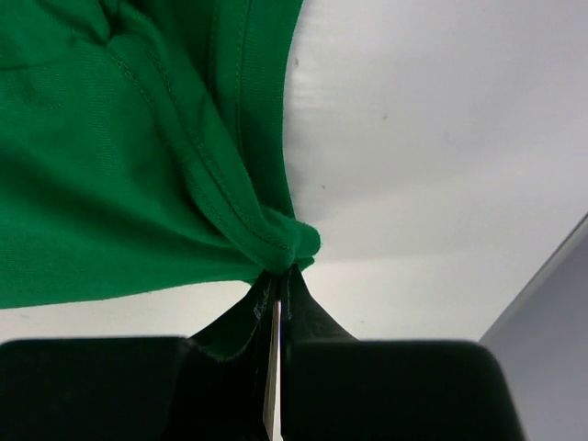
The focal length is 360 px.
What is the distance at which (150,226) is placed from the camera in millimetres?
143

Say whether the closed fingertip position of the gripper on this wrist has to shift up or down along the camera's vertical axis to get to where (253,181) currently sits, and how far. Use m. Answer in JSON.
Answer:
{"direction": "up", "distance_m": 0.035}

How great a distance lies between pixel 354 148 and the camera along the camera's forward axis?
148 millimetres

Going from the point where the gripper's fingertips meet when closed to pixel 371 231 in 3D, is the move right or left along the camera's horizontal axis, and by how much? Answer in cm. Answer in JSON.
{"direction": "right", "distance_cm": 4.3}

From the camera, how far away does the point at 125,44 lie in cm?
10.6

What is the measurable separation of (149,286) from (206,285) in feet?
0.11

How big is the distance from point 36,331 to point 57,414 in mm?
212

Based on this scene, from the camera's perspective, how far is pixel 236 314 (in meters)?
0.09

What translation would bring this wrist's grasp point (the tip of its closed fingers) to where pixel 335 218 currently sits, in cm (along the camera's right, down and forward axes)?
(2.4, -2.2, 2.3)

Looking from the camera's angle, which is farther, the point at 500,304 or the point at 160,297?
the point at 500,304

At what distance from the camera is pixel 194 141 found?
0.401ft

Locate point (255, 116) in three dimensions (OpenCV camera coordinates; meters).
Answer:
(-0.014, -0.037, 0.126)

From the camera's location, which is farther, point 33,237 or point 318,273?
point 318,273

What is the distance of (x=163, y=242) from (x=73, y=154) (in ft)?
0.15

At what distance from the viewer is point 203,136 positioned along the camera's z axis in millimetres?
122

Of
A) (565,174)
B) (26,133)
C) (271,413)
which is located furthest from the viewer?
(565,174)

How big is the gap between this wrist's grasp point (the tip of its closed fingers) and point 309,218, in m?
0.03

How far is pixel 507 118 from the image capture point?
14.9 centimetres

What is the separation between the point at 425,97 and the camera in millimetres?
138

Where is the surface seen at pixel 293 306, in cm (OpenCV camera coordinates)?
(-0.1, 2.2, 9.7)

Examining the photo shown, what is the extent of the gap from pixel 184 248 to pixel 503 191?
152 millimetres

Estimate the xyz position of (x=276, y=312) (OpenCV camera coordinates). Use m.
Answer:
(-0.005, 0.023, 0.094)

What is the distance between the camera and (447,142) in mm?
153

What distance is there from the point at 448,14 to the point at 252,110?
0.240 ft

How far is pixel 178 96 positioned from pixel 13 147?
60 mm

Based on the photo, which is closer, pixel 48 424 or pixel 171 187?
pixel 48 424

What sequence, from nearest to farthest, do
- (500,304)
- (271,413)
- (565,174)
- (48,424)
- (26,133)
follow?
(48,424) → (271,413) → (26,133) → (565,174) → (500,304)
